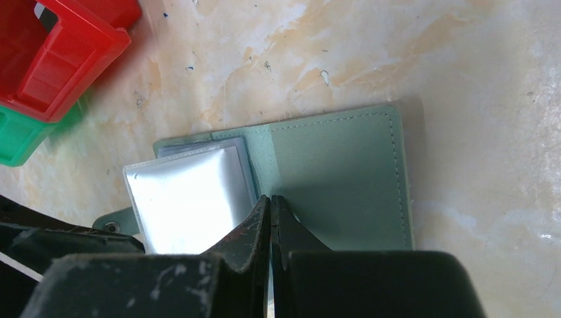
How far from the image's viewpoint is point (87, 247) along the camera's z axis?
0.513 feet

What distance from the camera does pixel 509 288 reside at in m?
0.106

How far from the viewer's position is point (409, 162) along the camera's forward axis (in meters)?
0.114

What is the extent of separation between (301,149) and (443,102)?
0.200 feet

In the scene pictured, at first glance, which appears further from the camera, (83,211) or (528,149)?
(83,211)

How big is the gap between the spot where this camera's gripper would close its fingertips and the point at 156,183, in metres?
0.064

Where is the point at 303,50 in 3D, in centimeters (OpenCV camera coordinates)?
(1.0, -4.9, 12.6)

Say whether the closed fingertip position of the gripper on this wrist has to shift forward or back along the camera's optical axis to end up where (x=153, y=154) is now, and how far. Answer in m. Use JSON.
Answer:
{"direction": "forward", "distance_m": 0.055}

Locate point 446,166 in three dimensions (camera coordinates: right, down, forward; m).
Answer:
(0.063, 0.002, 0.107)

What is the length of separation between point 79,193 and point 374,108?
0.306 metres

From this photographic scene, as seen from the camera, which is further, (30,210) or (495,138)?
(30,210)

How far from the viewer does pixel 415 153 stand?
0.368ft

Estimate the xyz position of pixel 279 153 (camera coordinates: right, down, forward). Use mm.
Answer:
(-1, -4, 143)

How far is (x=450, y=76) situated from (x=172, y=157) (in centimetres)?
13.3

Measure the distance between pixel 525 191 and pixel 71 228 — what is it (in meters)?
0.209

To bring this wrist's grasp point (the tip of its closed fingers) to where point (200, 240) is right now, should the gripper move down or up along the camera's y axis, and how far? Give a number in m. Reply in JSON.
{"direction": "down", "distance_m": 0.024}

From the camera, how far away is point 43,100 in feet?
0.630

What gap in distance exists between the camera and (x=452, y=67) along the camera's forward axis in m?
0.099

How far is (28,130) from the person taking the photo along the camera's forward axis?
0.734ft

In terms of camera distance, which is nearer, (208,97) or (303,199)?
(303,199)

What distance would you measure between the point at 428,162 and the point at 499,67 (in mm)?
39

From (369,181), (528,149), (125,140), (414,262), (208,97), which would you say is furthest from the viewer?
(125,140)

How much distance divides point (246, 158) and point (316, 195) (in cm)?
4.4

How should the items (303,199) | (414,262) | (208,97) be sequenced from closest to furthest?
(414,262) < (303,199) < (208,97)

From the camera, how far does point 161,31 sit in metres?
0.170

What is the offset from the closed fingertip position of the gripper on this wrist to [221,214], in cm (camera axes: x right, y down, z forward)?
(-2.8, 0.9, 0.5)

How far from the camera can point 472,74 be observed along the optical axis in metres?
0.096
